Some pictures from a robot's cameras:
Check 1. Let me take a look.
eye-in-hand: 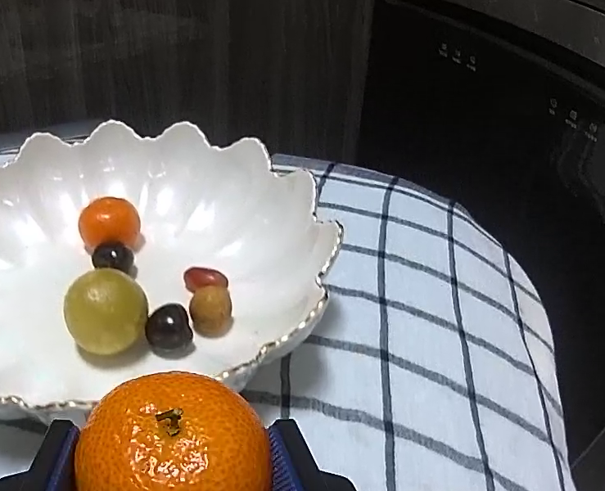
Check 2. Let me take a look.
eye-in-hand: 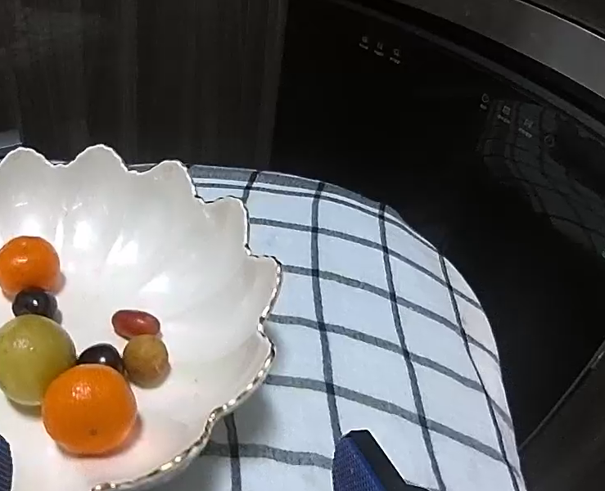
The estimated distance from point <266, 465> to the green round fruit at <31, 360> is 5.2 inches.
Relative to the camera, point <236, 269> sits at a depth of 11.6 inches.
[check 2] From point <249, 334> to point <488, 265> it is 14.6 inches.
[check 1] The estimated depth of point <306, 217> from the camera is 12.8 inches.
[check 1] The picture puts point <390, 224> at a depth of 16.8 inches.
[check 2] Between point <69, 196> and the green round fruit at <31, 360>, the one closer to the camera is the green round fruit at <31, 360>.
